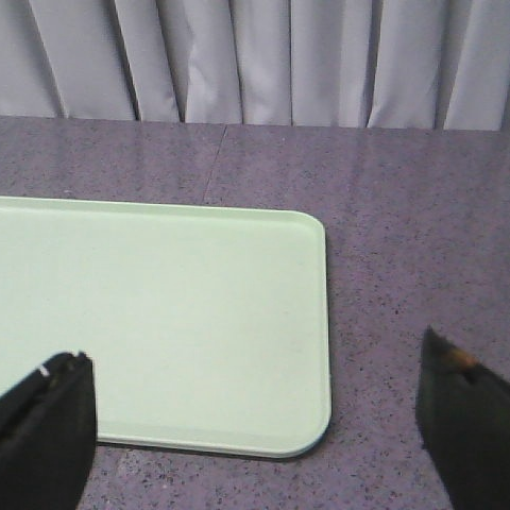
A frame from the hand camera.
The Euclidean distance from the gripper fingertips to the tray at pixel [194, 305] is 31.4 centimetres.
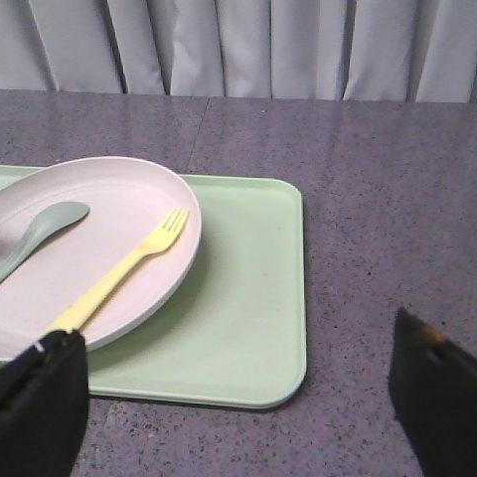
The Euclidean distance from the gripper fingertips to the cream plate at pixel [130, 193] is 38.8 centimetres.
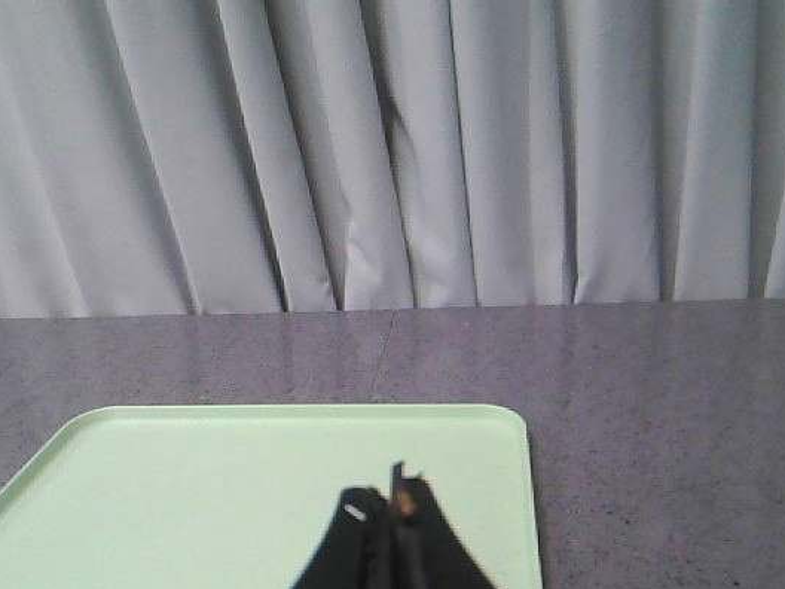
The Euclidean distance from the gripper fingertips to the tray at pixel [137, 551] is 39.7 centimetres.
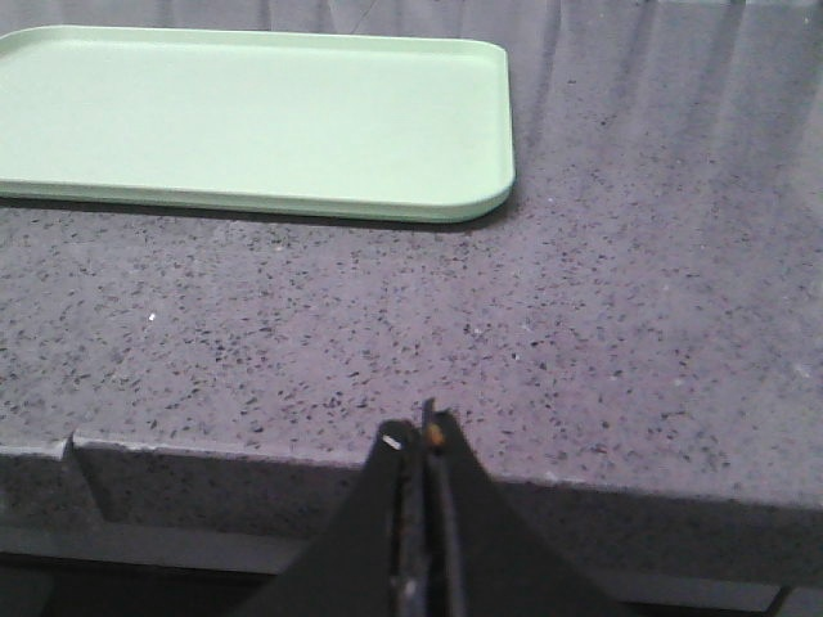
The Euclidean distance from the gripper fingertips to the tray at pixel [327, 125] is 28.5 centimetres.
